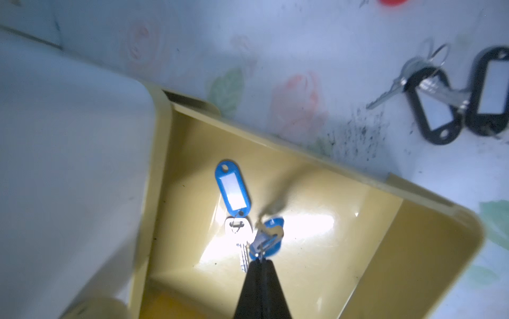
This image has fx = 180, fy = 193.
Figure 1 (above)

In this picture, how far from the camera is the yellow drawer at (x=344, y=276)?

15.1 centimeters.

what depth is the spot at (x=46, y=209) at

5.5 centimeters.

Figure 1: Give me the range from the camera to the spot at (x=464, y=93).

11.2 centimeters.

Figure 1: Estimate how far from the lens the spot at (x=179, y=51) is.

15.3 centimeters.

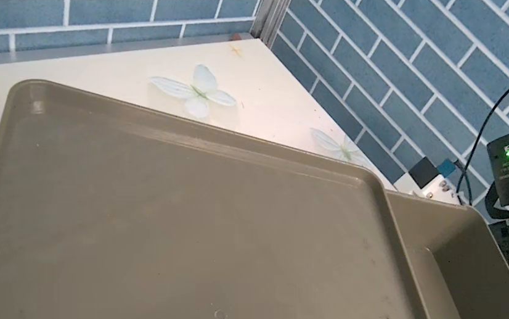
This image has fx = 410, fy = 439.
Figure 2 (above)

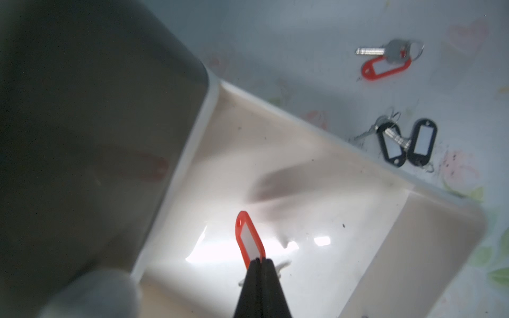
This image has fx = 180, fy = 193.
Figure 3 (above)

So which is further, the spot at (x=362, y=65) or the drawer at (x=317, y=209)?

The spot at (x=362, y=65).

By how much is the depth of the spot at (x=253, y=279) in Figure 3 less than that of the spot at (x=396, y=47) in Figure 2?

59.6 centimeters.

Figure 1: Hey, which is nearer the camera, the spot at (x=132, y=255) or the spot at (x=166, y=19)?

The spot at (x=132, y=255).

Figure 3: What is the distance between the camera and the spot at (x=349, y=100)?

20.7 centimeters.

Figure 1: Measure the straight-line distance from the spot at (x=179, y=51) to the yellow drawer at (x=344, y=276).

22.7 centimeters.

